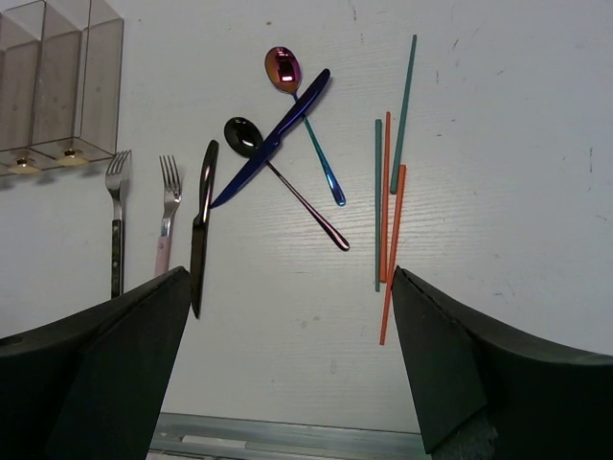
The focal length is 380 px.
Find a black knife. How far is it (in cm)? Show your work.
Pixel: (207, 174)
Edge pixels: (192, 306), (210, 141)
Span in the image = sqrt((210 - 192)^2 + (306 - 141)^2) = 166 px
True span ≈ 20.2 cm
Depth = focal length * true span / span in the image = 380 * 20.2 / 166 = 46.2 cm
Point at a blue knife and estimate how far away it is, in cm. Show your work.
Pixel: (271, 143)
Edge pixels: (221, 204), (330, 73)
Span in the image = sqrt((330 - 221)^2 + (204 - 73)^2) = 170 px
True span ≈ 19.9 cm
Depth = focal length * true span / span in the image = 380 * 19.9 / 170 = 44.5 cm
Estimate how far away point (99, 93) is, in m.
0.534
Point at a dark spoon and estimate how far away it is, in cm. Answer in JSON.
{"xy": [243, 138], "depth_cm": 44.0}
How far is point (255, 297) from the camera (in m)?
0.421
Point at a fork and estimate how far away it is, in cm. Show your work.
Pixel: (113, 177)
Edge pixels: (111, 291), (118, 152)
Span in the image = sqrt((118 - 111)^2 + (291 - 152)^2) = 139 px
True span ≈ 18.6 cm
Depth = focal length * true span / span in the image = 380 * 18.6 / 139 = 50.8 cm
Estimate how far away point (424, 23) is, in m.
0.423
